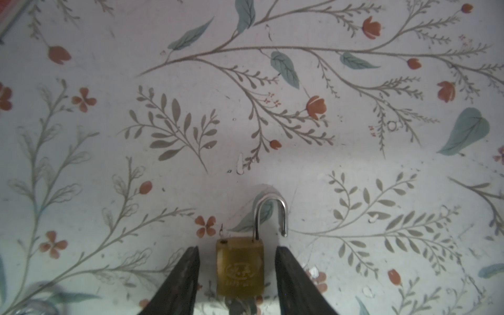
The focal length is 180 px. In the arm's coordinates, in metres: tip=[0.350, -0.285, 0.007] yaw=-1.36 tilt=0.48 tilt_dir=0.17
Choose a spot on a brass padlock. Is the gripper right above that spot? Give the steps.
Brass padlock: at (240, 252)
Where the gripper would land: (235, 257)
Error right in the picture ≈ 0.002 m
Error up in the picture ≈ 0.006 m
Picture right, in the arm's axes = (cos(yaw), sin(yaw)) = (cos(-1.36), sin(-1.36)) = (0.209, -0.978)
Picture up, in the arm's axes = (-sin(yaw), cos(yaw)) = (0.978, 0.209)
Move = error right × picture right + error up × picture up = 0.002 × (0.209, -0.978) + 0.006 × (0.978, 0.209) = (0.006, -0.001) m
New position = tip + move = (0.350, -0.285) + (0.006, -0.001) = (0.356, -0.286) m
Distance to move = √(0.006² + (-0.001)²) = 0.006 m
Lined up (within 0.02 m)? 0.006 < 0.02, so yes
